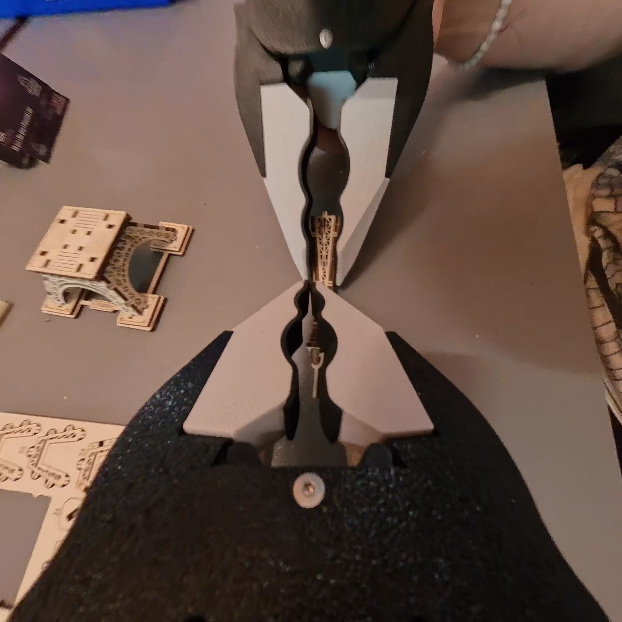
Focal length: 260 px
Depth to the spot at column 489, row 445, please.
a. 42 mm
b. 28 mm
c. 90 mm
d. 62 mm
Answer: d
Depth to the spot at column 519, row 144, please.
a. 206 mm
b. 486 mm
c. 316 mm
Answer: a
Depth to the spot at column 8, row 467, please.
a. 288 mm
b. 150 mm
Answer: b
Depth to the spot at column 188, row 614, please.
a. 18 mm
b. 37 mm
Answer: b
